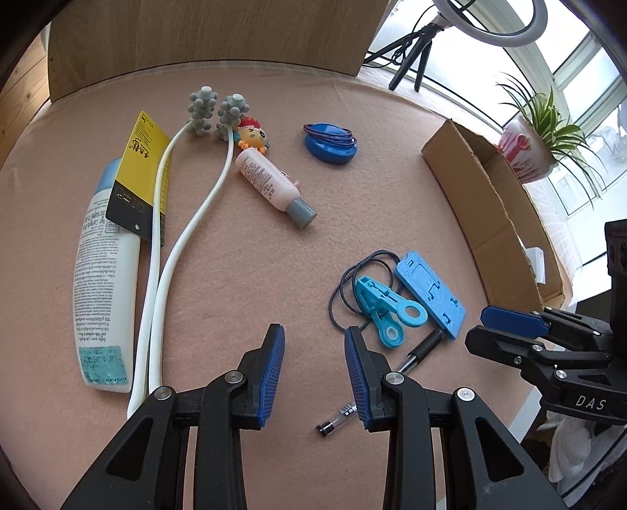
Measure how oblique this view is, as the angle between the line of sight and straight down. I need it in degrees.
31
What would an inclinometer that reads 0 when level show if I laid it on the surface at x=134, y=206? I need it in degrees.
61
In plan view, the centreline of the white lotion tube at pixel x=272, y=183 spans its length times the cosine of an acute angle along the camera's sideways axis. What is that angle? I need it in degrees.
41
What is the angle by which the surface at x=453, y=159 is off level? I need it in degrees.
86
